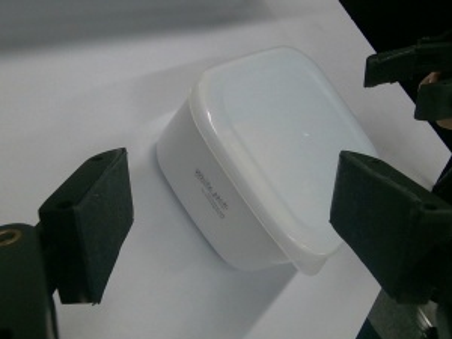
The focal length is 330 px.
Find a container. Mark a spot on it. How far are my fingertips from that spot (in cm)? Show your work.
Where the fingertips would meet: pixel (225, 166), depth ~ 10.8 cm
Container: pixel (268, 136), depth ~ 16.8 cm
Ahead = object depth - fingertip depth = 16.8 - 10.8 = 6.0 cm
Right of the fingertips ~ 2.5 cm
Down from the fingertips ~ -1.8 cm
Total distance = sqrt(ahead**2 + right**2 + down**2) = sqrt(6.0**2 + 2.5**2 + (-1.8)**2) = 6.7 cm
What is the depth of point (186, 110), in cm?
16.1
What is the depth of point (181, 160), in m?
0.177
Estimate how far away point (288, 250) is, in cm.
14.9
